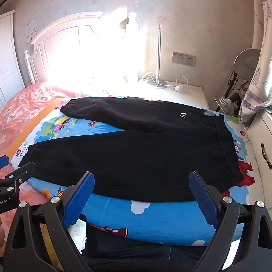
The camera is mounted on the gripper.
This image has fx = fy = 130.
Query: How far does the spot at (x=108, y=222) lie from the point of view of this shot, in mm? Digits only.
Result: 267
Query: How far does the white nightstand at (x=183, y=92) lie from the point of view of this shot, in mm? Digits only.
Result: 806
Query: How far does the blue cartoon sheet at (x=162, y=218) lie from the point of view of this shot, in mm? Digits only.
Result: 264
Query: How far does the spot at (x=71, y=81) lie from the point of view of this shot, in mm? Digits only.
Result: 1028
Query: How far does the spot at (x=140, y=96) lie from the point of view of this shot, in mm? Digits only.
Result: 771
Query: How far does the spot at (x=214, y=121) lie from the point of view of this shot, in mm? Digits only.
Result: 485
